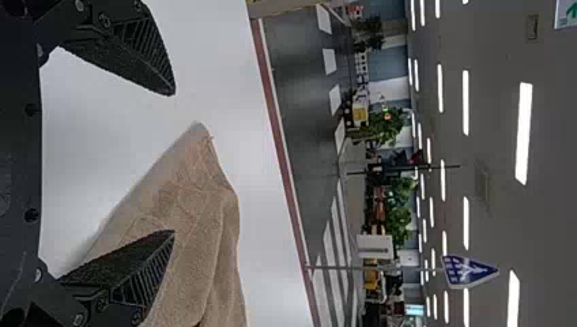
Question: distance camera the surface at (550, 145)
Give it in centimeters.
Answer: About 306.9 centimeters

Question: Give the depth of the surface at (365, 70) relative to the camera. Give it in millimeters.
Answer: About 10637 millimeters

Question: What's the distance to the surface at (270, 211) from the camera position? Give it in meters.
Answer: About 0.570 meters

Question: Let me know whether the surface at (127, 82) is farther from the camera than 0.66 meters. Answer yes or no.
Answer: No

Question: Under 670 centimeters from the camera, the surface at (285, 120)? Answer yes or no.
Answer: Yes

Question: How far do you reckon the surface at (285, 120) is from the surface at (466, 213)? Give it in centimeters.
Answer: About 505.8 centimeters

